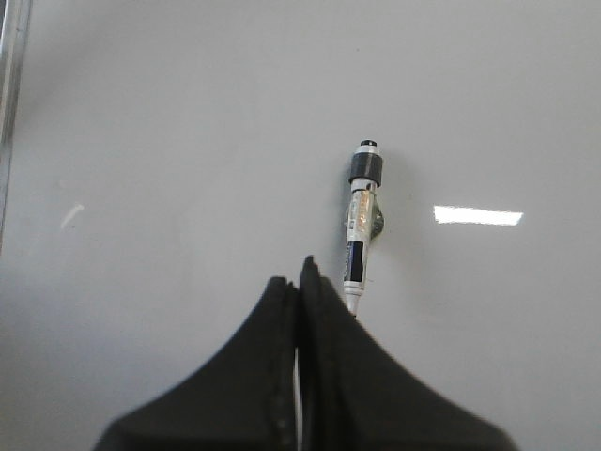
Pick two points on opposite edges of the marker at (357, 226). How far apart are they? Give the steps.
Physical size ≈ 2.2 cm
Opposite edges: (347, 226), (375, 228)
Size in pixels = √((375 − 347)² + (228 − 226)²) = 28 px
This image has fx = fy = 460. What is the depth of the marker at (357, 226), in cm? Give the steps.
Distance = focal length × physical size / size in pixels = 460 × 2.2 / 28 = 36.1 cm
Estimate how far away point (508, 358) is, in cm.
33.9
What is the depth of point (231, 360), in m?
0.080
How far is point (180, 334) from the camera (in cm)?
36.0
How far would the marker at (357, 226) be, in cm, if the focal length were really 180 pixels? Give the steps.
Distance = focal length × physical size / size in pixels = 180 × 2.2 / 28 = 14.1 cm
